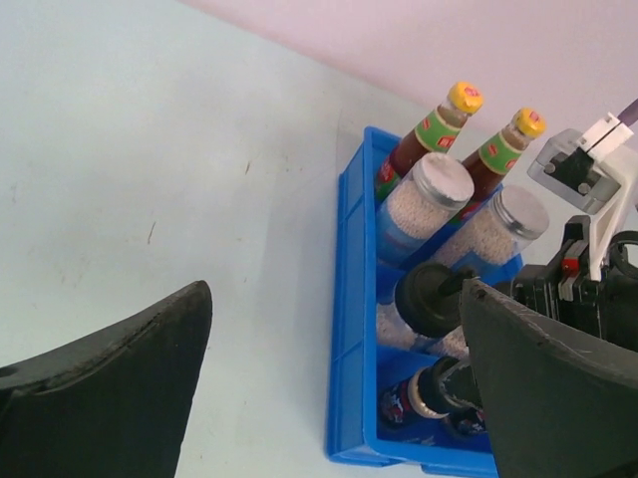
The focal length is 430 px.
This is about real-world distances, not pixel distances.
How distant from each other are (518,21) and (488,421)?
0.656 metres

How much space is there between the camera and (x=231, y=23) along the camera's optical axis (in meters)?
0.641

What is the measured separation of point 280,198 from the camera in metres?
0.497

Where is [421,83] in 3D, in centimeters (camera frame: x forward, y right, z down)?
(69.9, 17.0, -25.8)

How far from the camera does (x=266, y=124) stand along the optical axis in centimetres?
55.2

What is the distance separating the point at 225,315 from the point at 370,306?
135mm

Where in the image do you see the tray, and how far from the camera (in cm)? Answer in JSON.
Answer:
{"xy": [347, 299], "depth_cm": 41.6}

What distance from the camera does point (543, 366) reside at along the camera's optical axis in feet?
0.286

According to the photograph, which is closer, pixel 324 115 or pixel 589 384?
pixel 589 384

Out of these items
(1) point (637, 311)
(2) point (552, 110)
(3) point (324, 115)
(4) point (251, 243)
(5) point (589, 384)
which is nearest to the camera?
(5) point (589, 384)

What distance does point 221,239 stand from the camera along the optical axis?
1.437 ft

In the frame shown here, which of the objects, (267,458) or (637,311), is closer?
(637,311)

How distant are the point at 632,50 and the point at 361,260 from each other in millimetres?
576

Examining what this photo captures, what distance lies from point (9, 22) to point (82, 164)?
20.7 cm

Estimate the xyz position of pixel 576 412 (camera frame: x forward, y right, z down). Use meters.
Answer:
(0.075, 0.047, 0.032)

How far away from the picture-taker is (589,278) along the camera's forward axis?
0.204 metres

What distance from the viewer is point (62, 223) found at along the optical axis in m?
0.386

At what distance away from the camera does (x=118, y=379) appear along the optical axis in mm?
88
